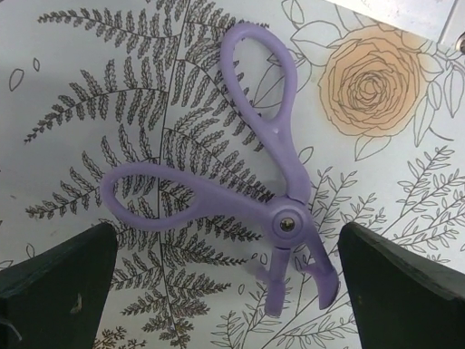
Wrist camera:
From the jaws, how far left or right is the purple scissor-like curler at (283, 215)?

2.1 centimeters to the right

